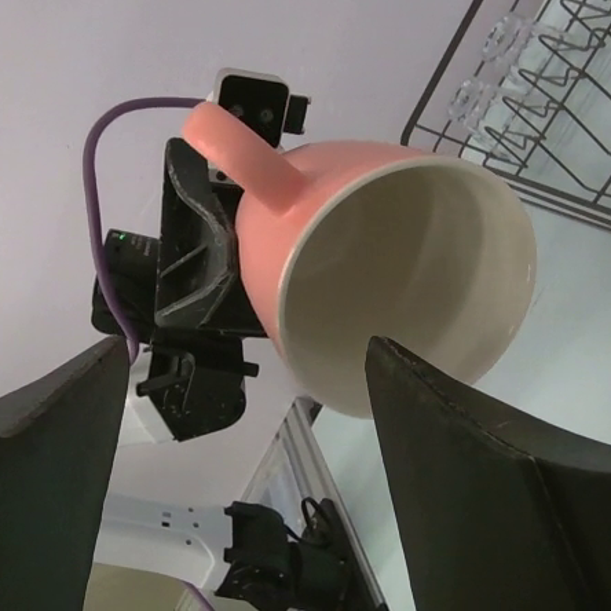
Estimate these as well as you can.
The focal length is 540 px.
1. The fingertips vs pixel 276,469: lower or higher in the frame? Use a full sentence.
In the frame, the fingertips appear higher than pixel 276,469.
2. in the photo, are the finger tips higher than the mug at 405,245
No.
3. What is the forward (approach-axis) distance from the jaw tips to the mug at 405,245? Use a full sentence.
The remaining forward travel before the fingers are even with the mug at 405,245 is 2.1 in.
